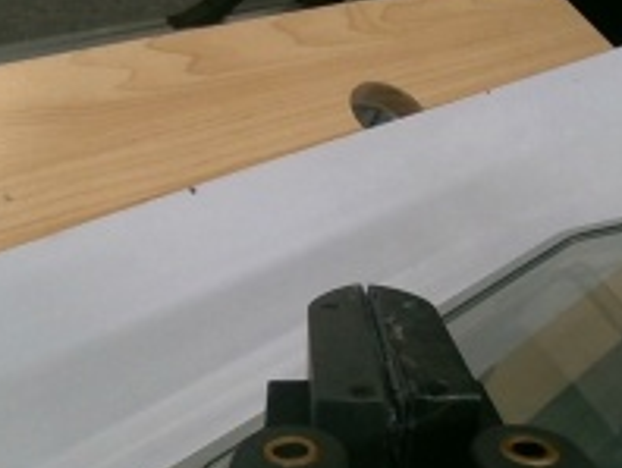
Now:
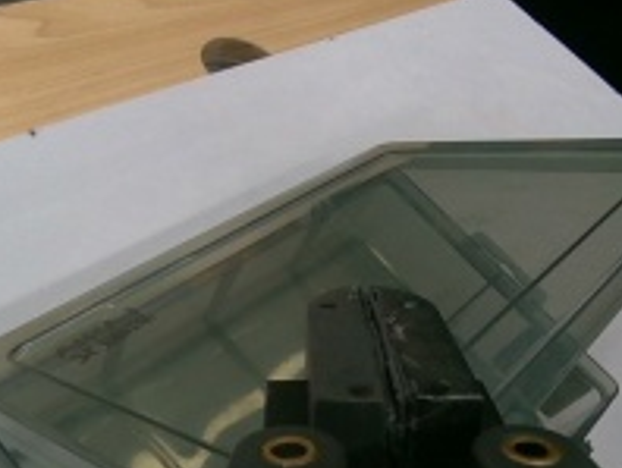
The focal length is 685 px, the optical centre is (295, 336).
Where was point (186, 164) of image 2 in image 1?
[347, 233]
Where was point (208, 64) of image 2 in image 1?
[356, 110]
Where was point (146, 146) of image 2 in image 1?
[306, 209]
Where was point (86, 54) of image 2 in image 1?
[236, 96]
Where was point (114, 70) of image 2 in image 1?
[264, 114]
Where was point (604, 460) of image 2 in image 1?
out of view
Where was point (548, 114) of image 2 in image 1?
out of view
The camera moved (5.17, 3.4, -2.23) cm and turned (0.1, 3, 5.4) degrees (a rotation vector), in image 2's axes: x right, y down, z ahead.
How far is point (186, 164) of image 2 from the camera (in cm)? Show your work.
Same point in image 1: (347, 233)
Lens distortion: small
Corrected for the turn = (347, 233) rotated by (-0.1, -3, -5.4) degrees = (301, 232)
Parallax in x = 301 - 186 = 115 px
Pixels from centre = 301 - 295 = 6 px
Depth = (focal length * move right - pixels from centre * move ahead) / parallax = (685 * 5.17 - 6 * (-2.23)) / 115 = (3541.45 - (-13.38)) / 115 = 3554.83 / 115 = 30.9 cm
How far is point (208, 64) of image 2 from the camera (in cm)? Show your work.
Same point in image 1: (356, 110)
Lens distortion: small
Corrected for the turn = (356, 110) rotated by (-0.1, -3, -5.4) degrees = (299, 109)
Parallax in x = 299 - 208 = 91 px
Pixels from centre = 299 - 295 = 4 px
Depth = (focal length * move right - pixels from centre * move ahead) / parallax = (685 * 5.17 - 4 * (-2.23)) / 91 = (3541.45 - (-8.92)) / 91 = 3550.37 / 91 = 39.0 cm
